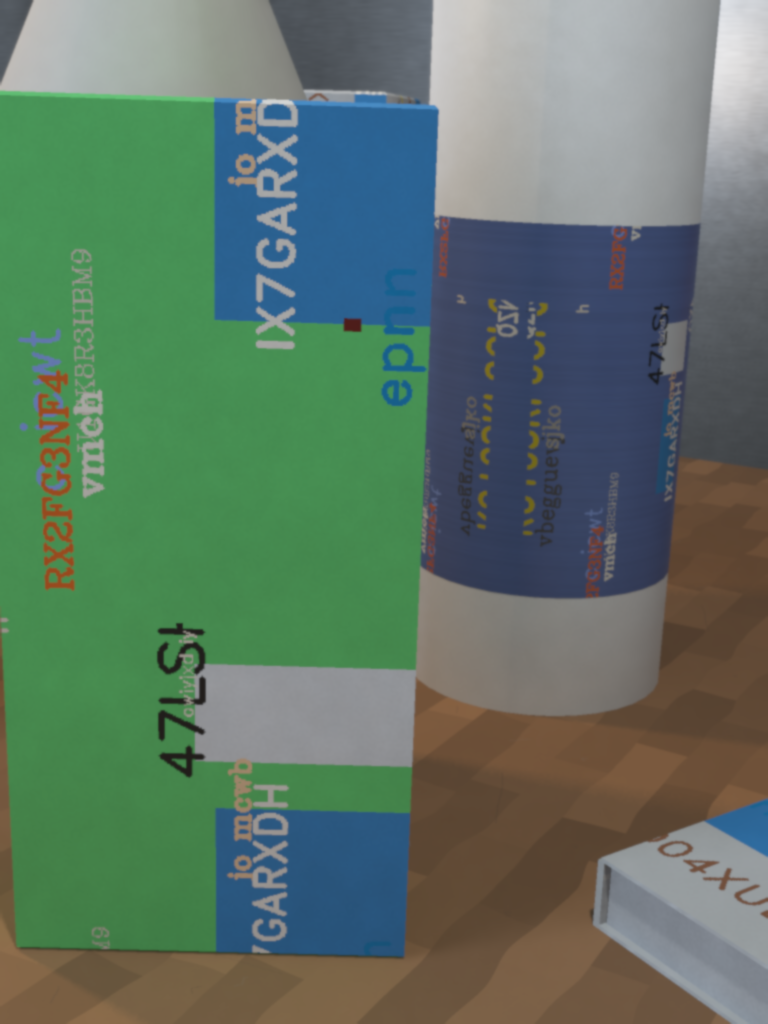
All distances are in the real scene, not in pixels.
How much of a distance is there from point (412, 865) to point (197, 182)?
0.590 ft

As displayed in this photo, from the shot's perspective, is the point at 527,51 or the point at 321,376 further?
the point at 527,51

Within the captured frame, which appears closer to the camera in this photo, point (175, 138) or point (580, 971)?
point (175, 138)

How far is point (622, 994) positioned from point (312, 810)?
7.8cm

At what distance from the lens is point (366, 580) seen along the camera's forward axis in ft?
0.912

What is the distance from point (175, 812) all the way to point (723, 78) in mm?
2499

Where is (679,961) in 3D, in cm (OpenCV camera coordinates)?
(6.5, 9.9, 29.8)

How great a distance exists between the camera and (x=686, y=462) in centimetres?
78.8

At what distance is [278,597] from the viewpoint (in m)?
0.279

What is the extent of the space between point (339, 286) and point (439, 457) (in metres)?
0.173

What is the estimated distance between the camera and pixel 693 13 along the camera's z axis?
387mm

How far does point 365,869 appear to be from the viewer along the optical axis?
0.296 metres

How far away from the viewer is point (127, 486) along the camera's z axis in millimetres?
272

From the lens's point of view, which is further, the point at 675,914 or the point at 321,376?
the point at 675,914

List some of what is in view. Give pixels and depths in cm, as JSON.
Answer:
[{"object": "box", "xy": [212, 516], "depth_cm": 27.4}]

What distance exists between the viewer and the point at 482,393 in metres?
0.413

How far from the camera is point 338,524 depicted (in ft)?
0.901

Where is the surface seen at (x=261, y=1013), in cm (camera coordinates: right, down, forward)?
(-2.6, 10.5, 28.2)
